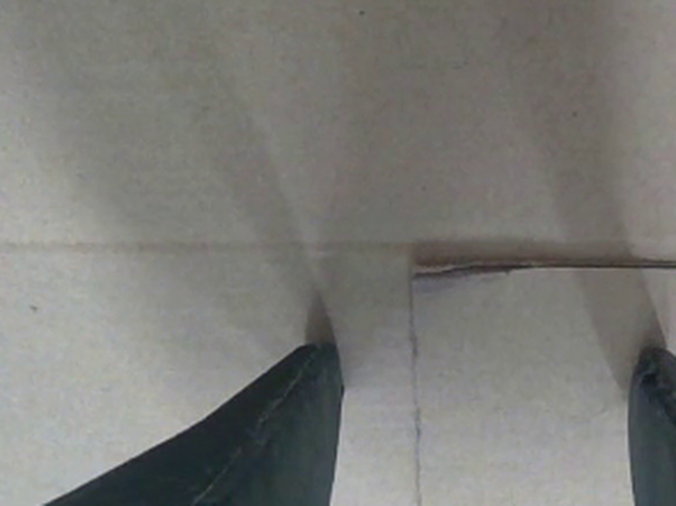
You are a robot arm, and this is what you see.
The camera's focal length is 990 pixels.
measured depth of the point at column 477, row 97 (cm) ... 12.0
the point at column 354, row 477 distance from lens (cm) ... 16.2
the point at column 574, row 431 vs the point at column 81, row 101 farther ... point at column 574, row 431
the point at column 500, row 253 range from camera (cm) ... 13.3
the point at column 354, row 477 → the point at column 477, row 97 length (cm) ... 7.0
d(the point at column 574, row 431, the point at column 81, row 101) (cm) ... 8.5
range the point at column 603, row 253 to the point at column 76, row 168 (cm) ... 7.0
